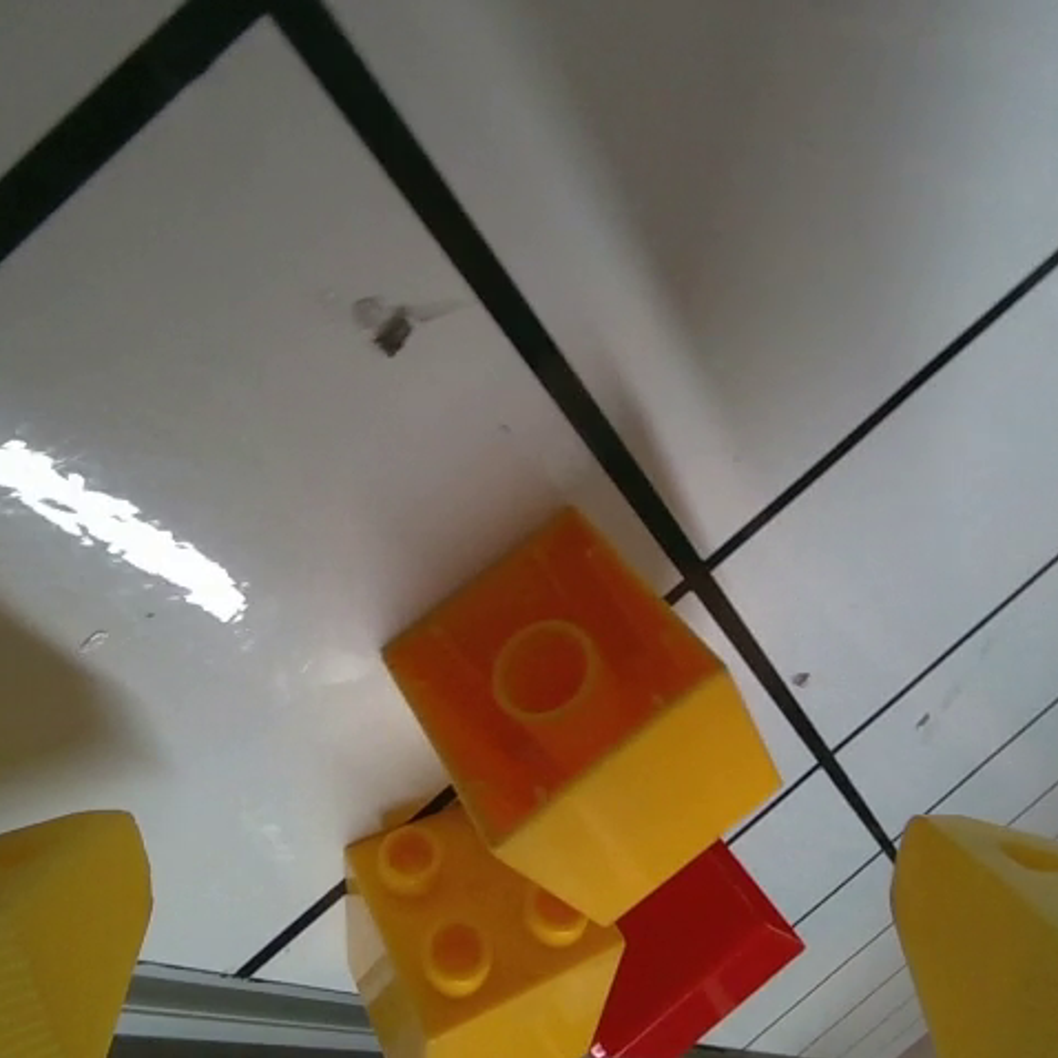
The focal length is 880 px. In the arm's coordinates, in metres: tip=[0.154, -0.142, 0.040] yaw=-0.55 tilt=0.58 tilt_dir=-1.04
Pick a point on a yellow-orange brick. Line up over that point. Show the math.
Yellow-orange brick: pixel (592, 731)
Where the gripper would land: (495, 814)
Error right in the image ≈ 0.012 m
Error up in the image ≈ 0.006 m
Image right, in the arm's axes = (cos(yaw), sin(yaw)) = (cos(-0.55), sin(-0.55)) = (0.853, -0.523)
Image up, in the arm's axes = (-sin(yaw), cos(yaw)) = (0.523, 0.853)
Move = error right × image right + error up × image up = 0.012 × (0.853, -0.523) + 0.006 × (0.523, 0.853) = (0.013, -0.001) m
New position = tip + move = (0.154, -0.142) + (0.013, -0.001) = (0.167, -0.143) m
Length of the move = √(0.013² + (-0.001)²) = 0.013 m
Already lined up (within 0.02 m)? 0.013 < 0.02, so yes
